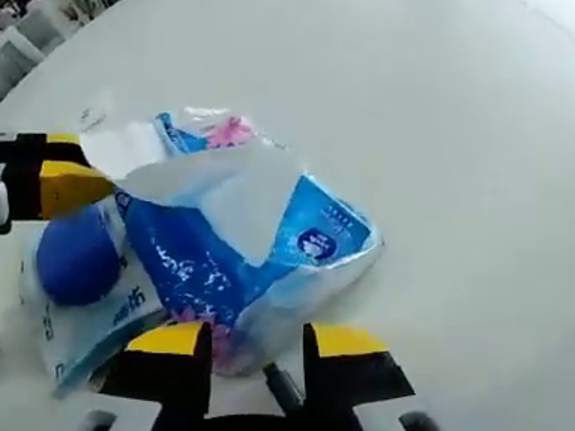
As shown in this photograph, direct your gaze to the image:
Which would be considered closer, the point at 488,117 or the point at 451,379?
the point at 451,379

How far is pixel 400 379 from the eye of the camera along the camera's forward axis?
75mm

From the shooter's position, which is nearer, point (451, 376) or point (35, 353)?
point (451, 376)

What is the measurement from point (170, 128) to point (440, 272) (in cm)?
16.7

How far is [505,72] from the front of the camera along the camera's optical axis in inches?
7.31

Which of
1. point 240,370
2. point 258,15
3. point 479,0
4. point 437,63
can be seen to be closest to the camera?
point 240,370

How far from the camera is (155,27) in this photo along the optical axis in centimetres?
40.9

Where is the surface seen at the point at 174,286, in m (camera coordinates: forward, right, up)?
(0.150, -0.056, -0.037)

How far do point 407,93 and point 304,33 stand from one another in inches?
5.21

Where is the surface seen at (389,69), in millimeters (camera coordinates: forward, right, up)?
(218, 82, 109)

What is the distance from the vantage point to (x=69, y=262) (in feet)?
0.647

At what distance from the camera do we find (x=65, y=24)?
5.200ft

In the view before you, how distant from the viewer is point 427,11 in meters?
0.242

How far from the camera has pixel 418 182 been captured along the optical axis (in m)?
0.172

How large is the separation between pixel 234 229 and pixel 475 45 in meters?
0.246

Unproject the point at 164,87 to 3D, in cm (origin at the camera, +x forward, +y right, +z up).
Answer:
(29.7, -12.8, 13.4)

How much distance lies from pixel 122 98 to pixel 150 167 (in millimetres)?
270

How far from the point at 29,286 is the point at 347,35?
0.358m

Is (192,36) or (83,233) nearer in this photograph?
(83,233)

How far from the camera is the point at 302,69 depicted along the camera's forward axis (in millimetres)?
245

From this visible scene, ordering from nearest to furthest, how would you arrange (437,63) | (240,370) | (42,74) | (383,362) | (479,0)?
(383,362), (240,370), (437,63), (479,0), (42,74)

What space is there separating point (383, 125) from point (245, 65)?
15.1 centimetres

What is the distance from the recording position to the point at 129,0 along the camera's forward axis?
60.3cm
